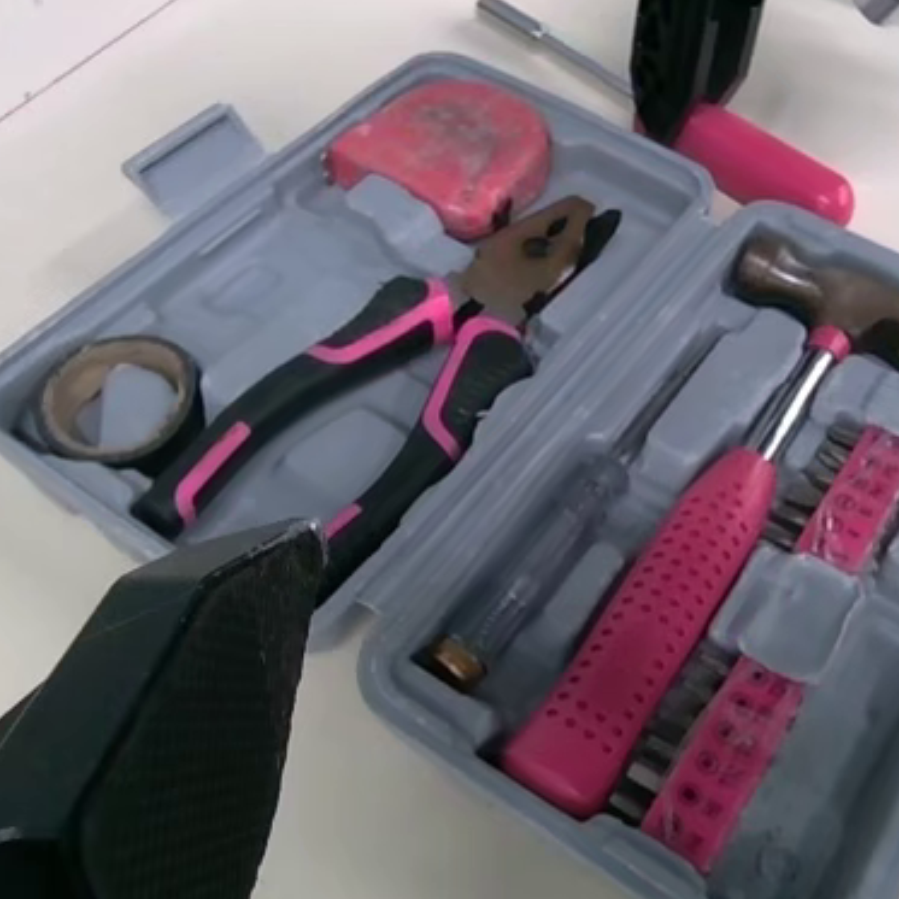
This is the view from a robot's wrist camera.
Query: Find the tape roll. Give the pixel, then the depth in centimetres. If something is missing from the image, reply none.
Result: 114,391, 24.7 cm
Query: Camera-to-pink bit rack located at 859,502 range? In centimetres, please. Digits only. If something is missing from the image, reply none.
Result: 23.5
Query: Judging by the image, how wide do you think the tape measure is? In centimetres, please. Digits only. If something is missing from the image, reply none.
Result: 6.1
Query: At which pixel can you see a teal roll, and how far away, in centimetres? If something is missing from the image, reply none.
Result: none
